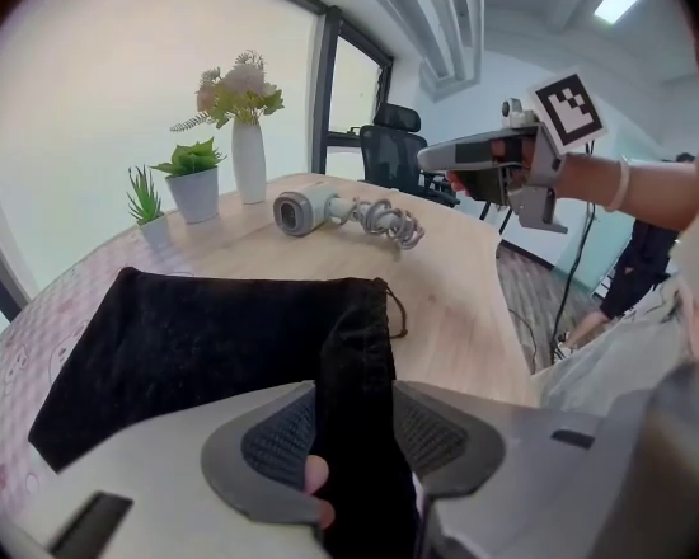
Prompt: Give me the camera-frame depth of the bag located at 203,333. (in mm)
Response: 144 mm.

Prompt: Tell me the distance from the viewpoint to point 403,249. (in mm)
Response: 309 mm.

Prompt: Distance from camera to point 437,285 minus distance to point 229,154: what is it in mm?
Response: -523 mm.

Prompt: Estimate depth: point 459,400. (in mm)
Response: 69 mm.

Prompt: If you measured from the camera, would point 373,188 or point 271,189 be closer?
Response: Point 271,189.

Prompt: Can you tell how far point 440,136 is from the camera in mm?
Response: 2127 mm.

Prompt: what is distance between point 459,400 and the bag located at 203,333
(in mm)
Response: 194 mm.

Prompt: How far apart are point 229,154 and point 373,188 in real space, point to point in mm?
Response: 744 mm.

